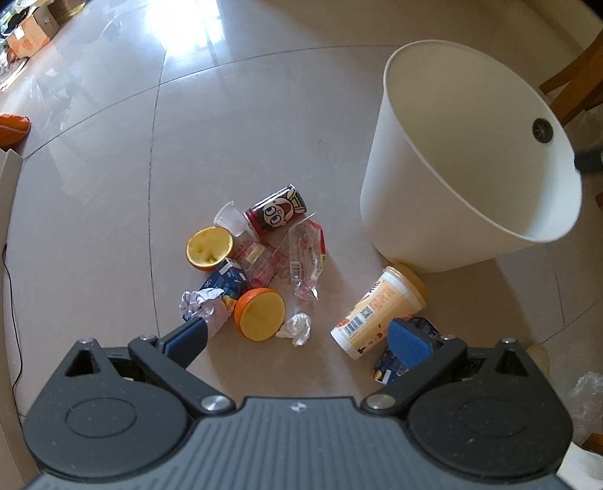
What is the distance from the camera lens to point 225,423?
5.2 cm

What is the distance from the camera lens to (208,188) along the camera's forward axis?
47.3 centimetres

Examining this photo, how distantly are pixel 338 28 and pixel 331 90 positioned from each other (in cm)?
29.6

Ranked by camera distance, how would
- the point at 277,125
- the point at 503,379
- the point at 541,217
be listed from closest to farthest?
the point at 503,379
the point at 541,217
the point at 277,125

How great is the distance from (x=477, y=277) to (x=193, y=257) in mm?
471

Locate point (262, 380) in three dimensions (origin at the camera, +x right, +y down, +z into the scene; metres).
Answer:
(-0.058, 0.202, 0.382)

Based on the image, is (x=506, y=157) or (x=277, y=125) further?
(x=277, y=125)

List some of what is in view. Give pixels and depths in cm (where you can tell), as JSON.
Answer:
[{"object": "small paper wad", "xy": [297, 328], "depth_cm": 37.6}, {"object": "thin cable", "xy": [12, 312]}, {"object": "yellow cup", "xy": [379, 311], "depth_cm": 33.8}, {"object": "clear wrapper", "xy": [303, 260]}, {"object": "clear plastic bag", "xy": [586, 400]}, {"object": "white bin", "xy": [475, 158], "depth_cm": 36.7}]

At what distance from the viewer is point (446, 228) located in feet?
0.699

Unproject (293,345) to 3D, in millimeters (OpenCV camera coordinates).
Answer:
(-12, 149, 396)

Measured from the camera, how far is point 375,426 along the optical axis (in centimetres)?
5.1

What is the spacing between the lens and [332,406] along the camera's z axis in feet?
0.195

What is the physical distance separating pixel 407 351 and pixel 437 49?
1.018ft

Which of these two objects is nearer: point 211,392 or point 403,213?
point 211,392

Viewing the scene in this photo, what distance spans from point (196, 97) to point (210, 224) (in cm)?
32.3

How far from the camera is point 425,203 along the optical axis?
8.27 inches

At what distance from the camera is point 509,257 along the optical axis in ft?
1.396

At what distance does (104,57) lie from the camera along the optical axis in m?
0.646
